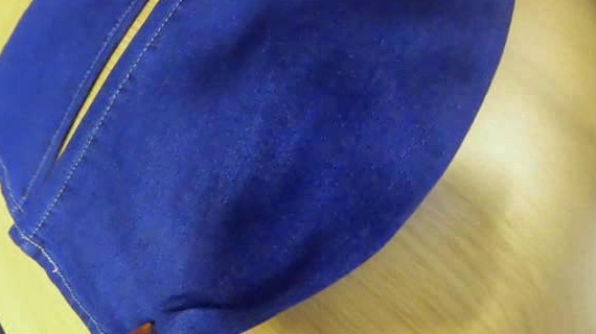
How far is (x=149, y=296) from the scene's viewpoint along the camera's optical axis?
0.421ft

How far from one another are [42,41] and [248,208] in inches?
8.29

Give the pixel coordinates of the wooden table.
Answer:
(526, 212)

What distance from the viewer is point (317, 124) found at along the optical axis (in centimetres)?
11.6

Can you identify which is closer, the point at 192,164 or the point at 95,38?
the point at 192,164

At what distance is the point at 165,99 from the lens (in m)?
0.140

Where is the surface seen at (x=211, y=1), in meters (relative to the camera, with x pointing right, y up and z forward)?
(-0.033, 0.088, 0.135)

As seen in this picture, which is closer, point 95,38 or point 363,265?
point 363,265

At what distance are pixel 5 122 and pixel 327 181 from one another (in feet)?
0.809

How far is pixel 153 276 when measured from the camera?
130 mm

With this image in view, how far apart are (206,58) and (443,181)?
10.9cm

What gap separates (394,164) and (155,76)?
0.374 feet

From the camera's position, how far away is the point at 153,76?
143 mm

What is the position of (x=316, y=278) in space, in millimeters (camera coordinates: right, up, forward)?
(9, -44, 116)

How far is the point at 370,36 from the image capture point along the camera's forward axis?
11.0cm

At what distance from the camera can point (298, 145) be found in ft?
0.385

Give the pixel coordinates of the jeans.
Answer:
[265,87]

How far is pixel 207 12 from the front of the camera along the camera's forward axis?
5.32 inches
